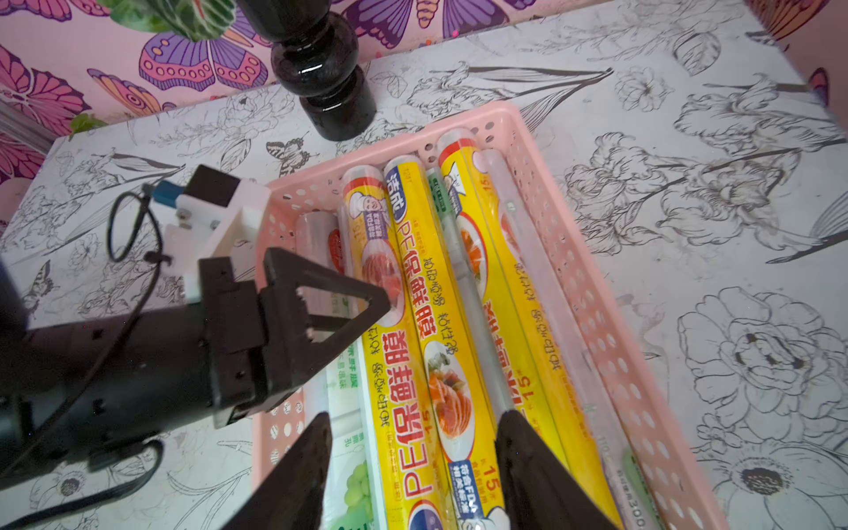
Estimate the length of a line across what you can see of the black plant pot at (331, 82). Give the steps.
Physical span ≈ 10.1 cm
Edge pixels: (276, 78), (356, 35)
Apparent span = √((356 - 276)² + (78 - 35)²) = 91 px
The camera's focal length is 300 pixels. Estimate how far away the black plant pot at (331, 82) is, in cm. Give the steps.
Distance = focal length × physical span / apparent span = 300 × 10.1 / 91 = 33.3 cm
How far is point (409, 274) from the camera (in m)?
0.23
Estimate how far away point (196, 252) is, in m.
0.18
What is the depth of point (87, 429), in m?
0.12
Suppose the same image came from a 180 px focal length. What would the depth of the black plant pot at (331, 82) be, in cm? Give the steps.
Distance = focal length × physical span / apparent span = 180 × 10.1 / 91 = 20.0 cm
